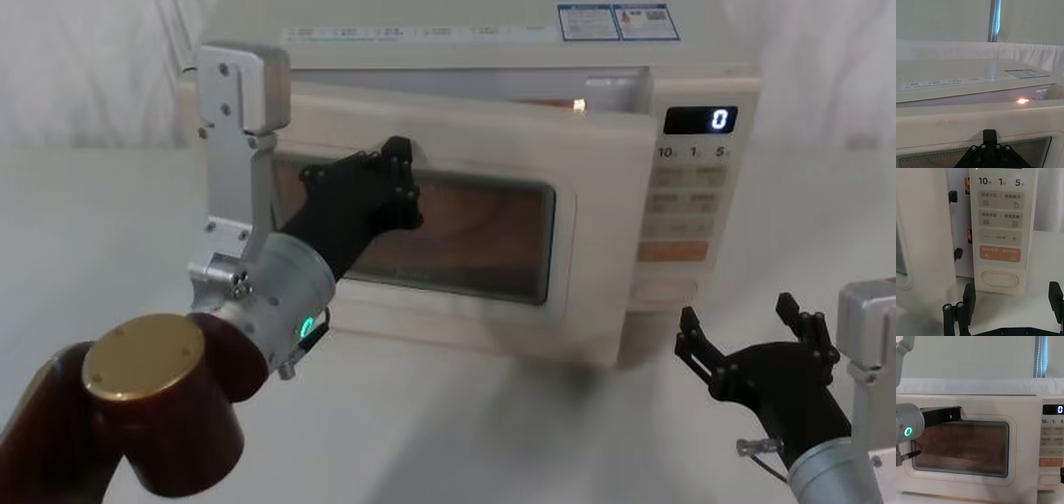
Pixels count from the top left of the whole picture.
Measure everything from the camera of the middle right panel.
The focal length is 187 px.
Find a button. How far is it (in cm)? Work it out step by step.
Position in the image: (999, 278)
Endpoints: (981, 277), (1018, 281)
Size in pixels = sqrt((1018 - 981)**2 + (281 - 277)**2) = 37 px
Physical size ~ 5.7 cm
Distance = focal length * physical size / size in pixels = 187 * 5.7 / 37 = 28.8 cm
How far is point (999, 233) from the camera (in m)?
0.253
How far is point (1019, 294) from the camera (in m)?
0.293
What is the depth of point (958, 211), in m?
0.250
